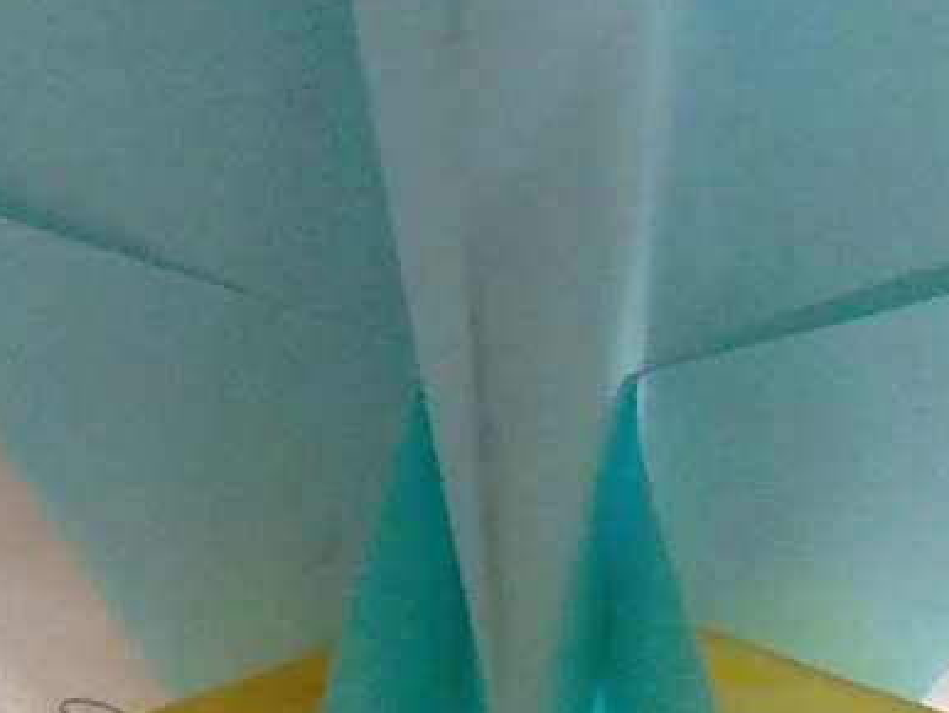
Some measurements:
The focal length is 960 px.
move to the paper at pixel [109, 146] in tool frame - Left: 4 centimetres, then up: 5 centimetres, then forward: 1 centimetre.
